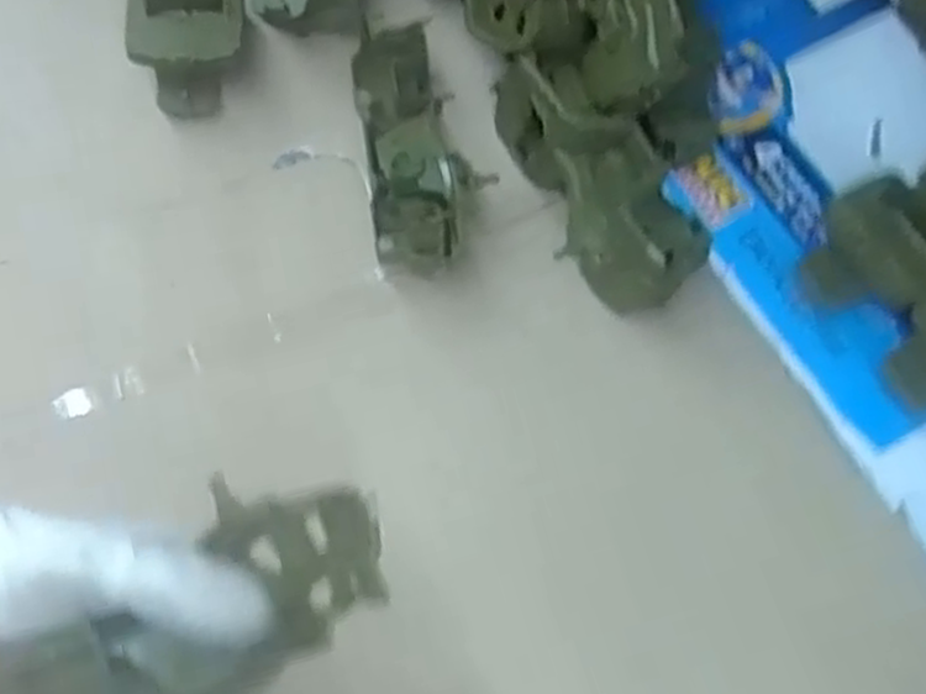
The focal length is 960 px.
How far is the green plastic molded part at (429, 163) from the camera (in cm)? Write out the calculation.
Endpoints: (405, 25), (440, 271)
True size ≈ 16.7 cm
Size in pixels = √((440 - 405)² + (271 - 25)²) = 248 px
Depth = focal length × true size / size in pixels = 960 × 16.7 / 248 = 64.6 cm
